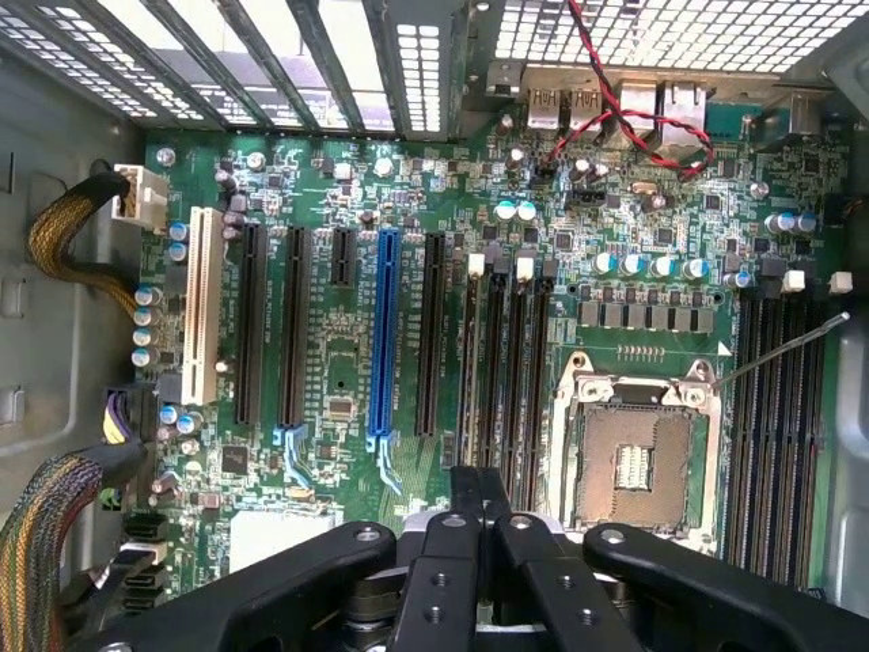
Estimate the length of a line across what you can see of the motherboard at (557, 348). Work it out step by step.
Physical size ≈ 31.0 cm
Edge pixels: (133, 354), (822, 345)
Apparent size = sqrt((822 - 133)^2 + (354 - 345)^2) = 689 px
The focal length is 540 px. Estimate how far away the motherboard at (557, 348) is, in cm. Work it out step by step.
Distance from the camera = focal length * physical size / apparent size = 540 * 31.0 / 689 = 24.3 cm
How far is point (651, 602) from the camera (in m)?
0.098
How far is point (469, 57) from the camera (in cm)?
20.1
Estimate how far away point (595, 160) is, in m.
0.241
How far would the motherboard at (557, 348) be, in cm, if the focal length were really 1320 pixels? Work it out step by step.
Distance from the camera = focal length * physical size / apparent size = 1320 * 31.0 / 689 = 59.4 cm
